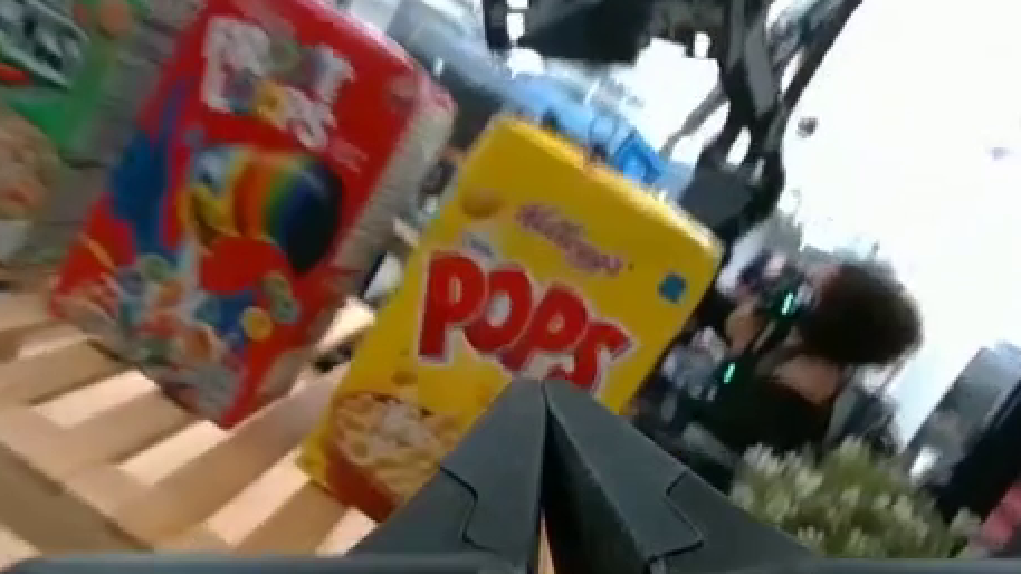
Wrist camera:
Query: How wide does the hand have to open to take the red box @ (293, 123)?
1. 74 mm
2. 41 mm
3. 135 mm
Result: 1
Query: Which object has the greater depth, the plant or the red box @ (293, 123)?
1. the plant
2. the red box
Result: 1
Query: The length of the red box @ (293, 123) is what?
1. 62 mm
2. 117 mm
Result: 2
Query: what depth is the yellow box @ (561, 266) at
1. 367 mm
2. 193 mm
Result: 2
